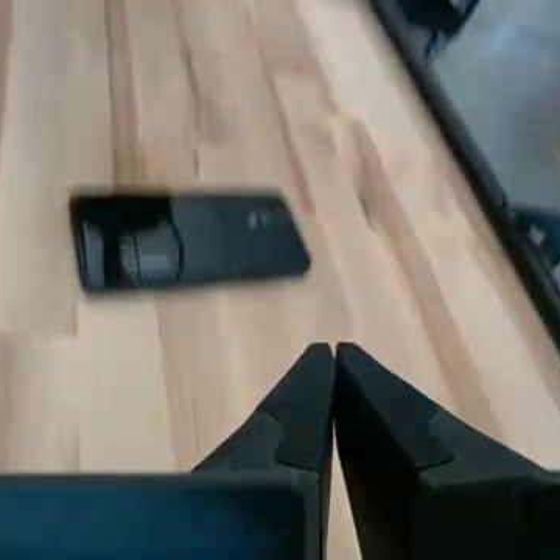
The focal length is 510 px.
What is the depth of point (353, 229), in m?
0.41
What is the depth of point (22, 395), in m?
0.26
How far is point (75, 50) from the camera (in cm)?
39.8
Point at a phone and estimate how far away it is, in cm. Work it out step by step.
Pixel: (161, 240)
Opposite edges: (76, 245), (294, 226)
Apparent size = sqrt((294 - 76)**2 + (245 - 226)**2) = 219 px
True size ~ 15.3 cm
Depth = focal length * true size / apparent size = 510 * 15.3 / 219 = 35.6 cm
